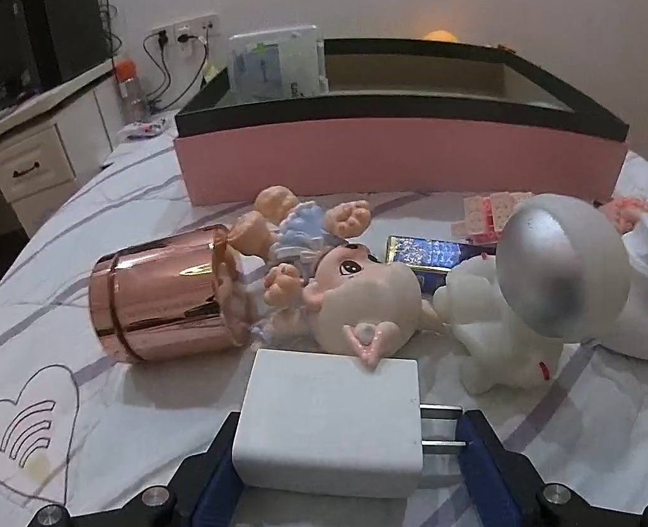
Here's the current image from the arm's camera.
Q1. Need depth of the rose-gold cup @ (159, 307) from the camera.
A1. Approximately 11.6cm

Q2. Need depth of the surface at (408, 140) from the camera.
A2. Approximately 19.7cm

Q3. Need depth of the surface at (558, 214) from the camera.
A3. Approximately 9.1cm

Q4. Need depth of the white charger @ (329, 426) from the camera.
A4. Approximately 9.1cm

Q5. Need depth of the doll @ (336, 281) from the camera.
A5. Approximately 11.8cm

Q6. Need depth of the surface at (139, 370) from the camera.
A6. Approximately 13.1cm

